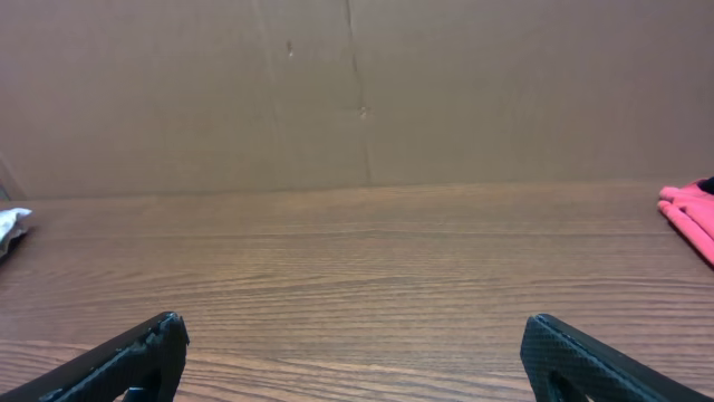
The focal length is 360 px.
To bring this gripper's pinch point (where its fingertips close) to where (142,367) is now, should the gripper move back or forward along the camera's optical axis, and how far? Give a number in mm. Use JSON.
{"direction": "back", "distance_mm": 19}

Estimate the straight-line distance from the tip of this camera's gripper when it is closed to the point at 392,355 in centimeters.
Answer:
24.3

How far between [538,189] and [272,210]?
42.6 centimetres

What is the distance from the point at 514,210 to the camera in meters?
0.510

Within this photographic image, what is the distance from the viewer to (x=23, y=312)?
0.436 meters

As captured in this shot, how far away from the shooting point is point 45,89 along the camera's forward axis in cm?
68.1

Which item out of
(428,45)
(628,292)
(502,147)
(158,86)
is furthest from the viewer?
(158,86)

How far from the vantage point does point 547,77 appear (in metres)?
0.513

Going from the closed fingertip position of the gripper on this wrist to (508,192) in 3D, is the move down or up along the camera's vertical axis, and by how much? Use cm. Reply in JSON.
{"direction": "up", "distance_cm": 4.5}

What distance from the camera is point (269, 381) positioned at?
11.97 inches

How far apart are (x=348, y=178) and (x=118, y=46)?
45.4 centimetres

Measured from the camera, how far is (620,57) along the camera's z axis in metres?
0.484

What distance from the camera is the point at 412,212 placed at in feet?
1.773

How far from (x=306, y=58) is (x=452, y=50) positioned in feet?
0.727

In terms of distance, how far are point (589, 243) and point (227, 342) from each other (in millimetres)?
414

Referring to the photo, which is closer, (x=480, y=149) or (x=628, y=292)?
(x=628, y=292)

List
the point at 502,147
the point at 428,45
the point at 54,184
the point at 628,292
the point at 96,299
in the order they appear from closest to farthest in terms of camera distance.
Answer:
the point at 628,292 → the point at 96,299 → the point at 428,45 → the point at 502,147 → the point at 54,184

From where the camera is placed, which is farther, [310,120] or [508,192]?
[310,120]

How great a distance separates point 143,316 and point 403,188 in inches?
16.46

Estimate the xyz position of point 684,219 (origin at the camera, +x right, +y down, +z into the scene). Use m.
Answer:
(0.383, 0.023, 0.415)

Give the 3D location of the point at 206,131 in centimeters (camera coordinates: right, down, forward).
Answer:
(-26.7, -12.4, 65.6)

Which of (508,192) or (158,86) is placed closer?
(508,192)

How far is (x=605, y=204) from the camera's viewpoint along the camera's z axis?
49.1 centimetres

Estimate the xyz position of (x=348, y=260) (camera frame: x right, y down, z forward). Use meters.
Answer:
(-0.006, 0.076, 0.449)

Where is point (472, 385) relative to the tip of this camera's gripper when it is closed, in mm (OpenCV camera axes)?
(92, 109, 183)

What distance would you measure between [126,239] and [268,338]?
370 mm

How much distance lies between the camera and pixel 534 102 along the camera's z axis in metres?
0.531
